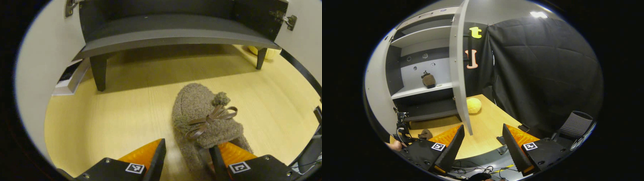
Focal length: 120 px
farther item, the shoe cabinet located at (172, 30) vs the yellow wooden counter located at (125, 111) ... The yellow wooden counter
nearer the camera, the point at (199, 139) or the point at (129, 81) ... The point at (199, 139)
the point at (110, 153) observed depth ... 152mm
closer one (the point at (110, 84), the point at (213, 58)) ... The point at (110, 84)
